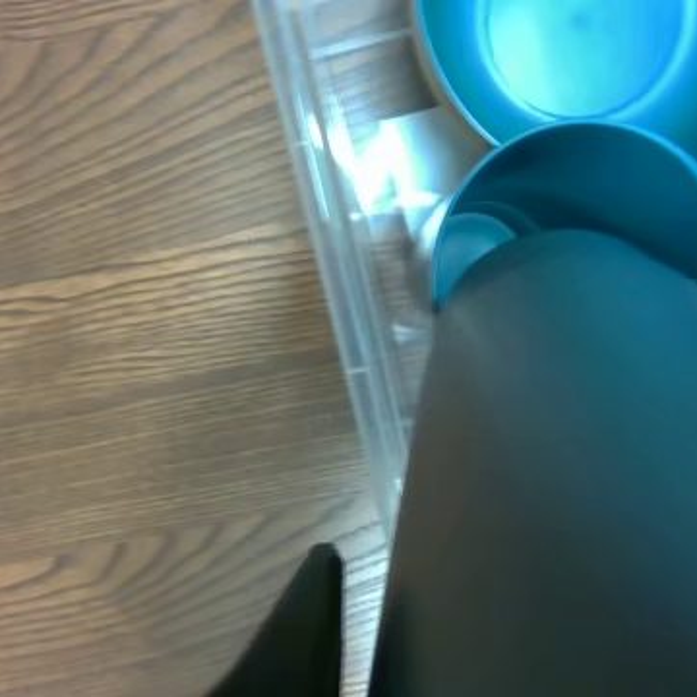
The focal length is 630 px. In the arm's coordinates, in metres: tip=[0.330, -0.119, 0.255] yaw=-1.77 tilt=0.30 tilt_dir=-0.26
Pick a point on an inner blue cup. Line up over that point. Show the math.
Inner blue cup: at (690, 68)
Where the gripper would land: (362, 385)
Error right in the image ≈ 0.159 m
Error up in the image ≈ 0.138 m
Image right, in the arm's axes = (cos(yaw), sin(yaw)) = (cos(-1.77), sin(-1.77)) = (-0.198, -0.980)
Image up, in the arm's axes = (-sin(yaw), cos(yaw)) = (0.980, -0.198)
Move = error right × image right + error up × image up = 0.159 × (-0.198, -0.980) + 0.138 × (0.980, -0.198) = (0.104, -0.183) m
Goal = tip + move = (0.330, -0.119) + (0.104, -0.183) = (0.434, -0.302) m
Length of the move = √(0.104² + (-0.183)²) = 0.210 m
Lined up already (within 0.02 m)? 0.210 ≥ 0.02, so no
